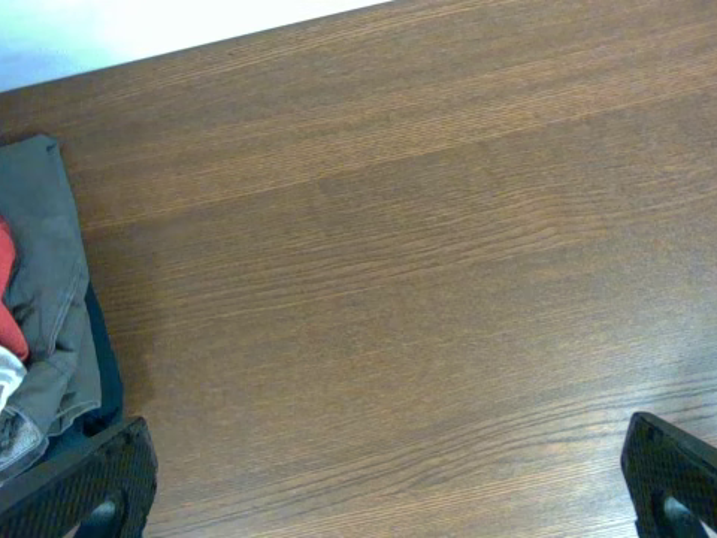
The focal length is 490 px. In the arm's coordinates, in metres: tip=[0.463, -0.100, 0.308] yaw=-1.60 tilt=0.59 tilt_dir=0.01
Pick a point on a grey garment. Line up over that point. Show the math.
Grey garment: pixel (14, 172)
Going straight down, the gripper lands at: (400, 359)
Offset right in the image ≈ -0.314 m
Offset up in the image ≈ 0.146 m
Image right, in the arm's axes = (cos(yaw), sin(yaw)) = (cos(-1.60), sin(-1.60)) = (-0.029, -1.000)
Image up, in the arm's axes = (-sin(yaw), cos(yaw)) = (1.000, -0.029)
Move = offset right × image right + offset up × image up = -0.314 × (-0.029, -1.000) + 0.146 × (1.000, -0.029) = (0.155, 0.310) m
Target = tip + move = (0.463, -0.100) + (0.155, 0.310) = (0.618, 0.210) m
Distance to move = √(0.155² + 0.310²) = 0.347 m
Lined up before the move (within 0.02 m)? 0.347 ≥ 0.02, so no
